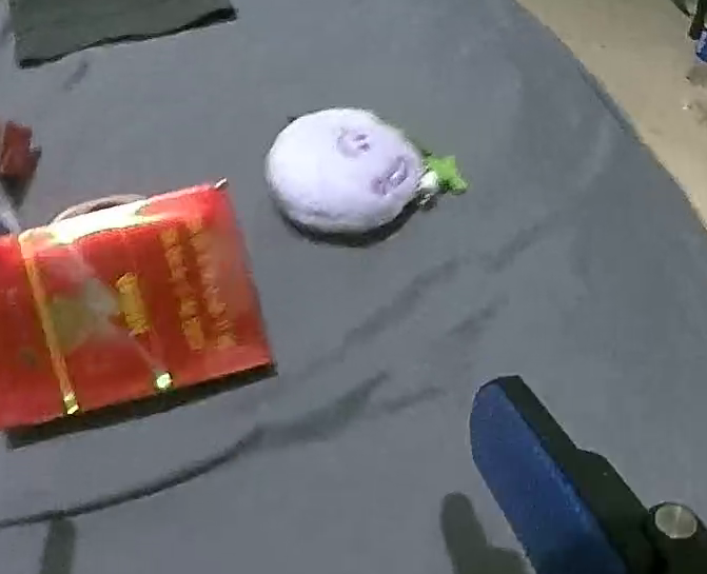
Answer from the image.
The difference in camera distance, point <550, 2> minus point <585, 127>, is 48.7 in.
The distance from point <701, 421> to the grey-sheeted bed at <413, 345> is 4.5 in.
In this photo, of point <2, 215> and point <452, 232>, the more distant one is point <452, 232>.
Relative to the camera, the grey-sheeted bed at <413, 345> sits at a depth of 8.6 in.
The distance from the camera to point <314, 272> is 9.4 in.
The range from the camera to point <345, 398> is 7.9 in.
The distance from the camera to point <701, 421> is 8.3 in.
